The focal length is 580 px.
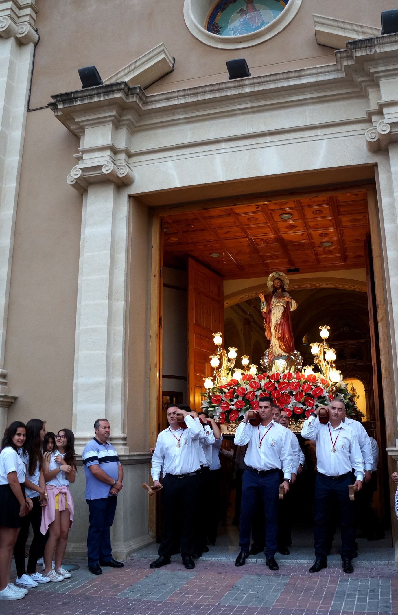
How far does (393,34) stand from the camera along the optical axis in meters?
7.21

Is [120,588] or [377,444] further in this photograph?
[377,444]

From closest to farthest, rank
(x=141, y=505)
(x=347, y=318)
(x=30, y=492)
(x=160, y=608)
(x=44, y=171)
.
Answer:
(x=160, y=608)
(x=30, y=492)
(x=141, y=505)
(x=44, y=171)
(x=347, y=318)

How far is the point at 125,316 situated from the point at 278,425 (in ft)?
8.87

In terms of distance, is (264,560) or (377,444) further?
(377,444)

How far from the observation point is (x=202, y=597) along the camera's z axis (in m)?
5.37

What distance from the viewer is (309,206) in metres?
10.5

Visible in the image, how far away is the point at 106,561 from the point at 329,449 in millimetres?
2872

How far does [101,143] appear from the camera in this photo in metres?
8.50

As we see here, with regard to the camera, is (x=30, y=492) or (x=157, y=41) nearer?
(x=30, y=492)

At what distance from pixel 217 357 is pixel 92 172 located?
4.52 metres

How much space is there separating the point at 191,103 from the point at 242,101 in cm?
73

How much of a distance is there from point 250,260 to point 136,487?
7.05m

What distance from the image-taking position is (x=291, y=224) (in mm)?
11352

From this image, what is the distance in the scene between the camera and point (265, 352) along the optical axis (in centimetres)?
1062

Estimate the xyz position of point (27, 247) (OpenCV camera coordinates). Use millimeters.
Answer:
(-2634, -920, 8984)

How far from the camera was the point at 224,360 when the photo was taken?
10.9 m

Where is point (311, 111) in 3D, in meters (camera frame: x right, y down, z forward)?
(1.55, -2.71, 8.07)

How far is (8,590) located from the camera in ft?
18.0

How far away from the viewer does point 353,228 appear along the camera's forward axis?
11.6 m

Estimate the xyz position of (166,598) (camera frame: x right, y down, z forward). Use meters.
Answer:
(-0.30, 2.68, 5.38)

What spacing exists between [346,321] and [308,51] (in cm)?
1843

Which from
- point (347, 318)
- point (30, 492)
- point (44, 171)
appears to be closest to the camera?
point (30, 492)
